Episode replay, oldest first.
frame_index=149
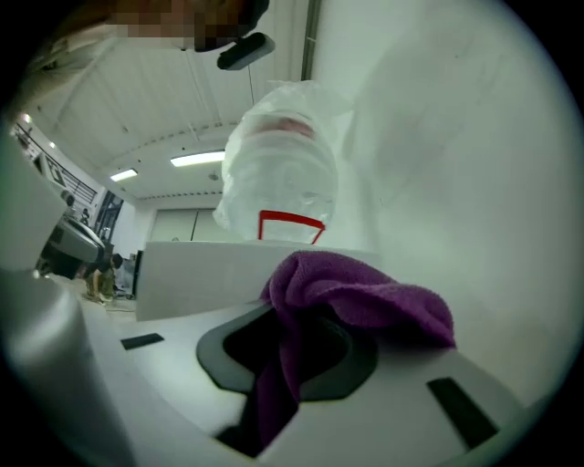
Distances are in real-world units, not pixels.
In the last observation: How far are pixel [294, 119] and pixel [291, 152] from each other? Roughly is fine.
approximately 11 cm
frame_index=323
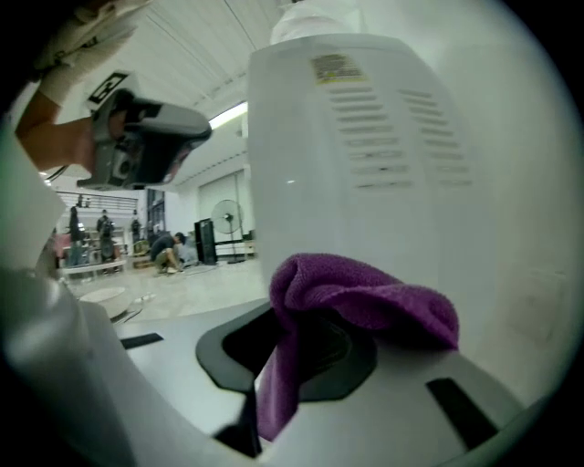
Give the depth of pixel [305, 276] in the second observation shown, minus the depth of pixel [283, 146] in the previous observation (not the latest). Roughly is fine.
-13 cm
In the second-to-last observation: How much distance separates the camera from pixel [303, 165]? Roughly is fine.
approximately 22 cm
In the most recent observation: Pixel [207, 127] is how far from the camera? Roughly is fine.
approximately 12 cm
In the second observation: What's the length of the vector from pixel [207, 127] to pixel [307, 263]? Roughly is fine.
approximately 18 cm
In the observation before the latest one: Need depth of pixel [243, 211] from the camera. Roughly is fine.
approximately 22 cm
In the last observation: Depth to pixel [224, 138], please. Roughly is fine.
approximately 265 cm
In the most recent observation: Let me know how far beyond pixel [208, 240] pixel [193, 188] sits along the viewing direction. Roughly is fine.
approximately 131 cm
